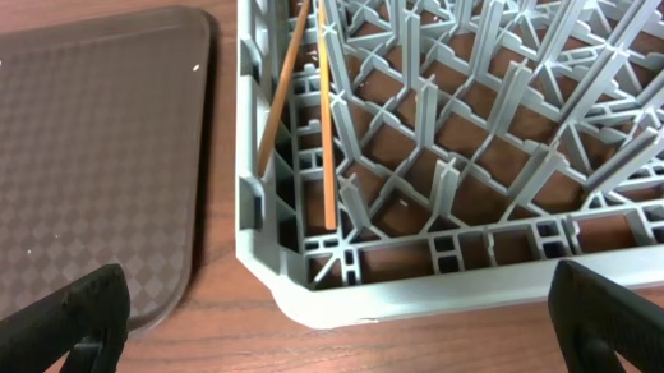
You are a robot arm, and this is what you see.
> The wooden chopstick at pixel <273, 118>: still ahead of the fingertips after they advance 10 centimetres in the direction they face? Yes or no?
Yes.
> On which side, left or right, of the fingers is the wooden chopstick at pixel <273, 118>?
Left.
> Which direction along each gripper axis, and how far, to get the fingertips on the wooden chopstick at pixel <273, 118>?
4.4 centimetres to the left, then 2.3 centimetres down, then 17.9 centimetres forward.
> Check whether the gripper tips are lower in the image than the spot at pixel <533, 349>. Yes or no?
No.
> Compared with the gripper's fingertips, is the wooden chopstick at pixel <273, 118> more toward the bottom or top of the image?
Top.
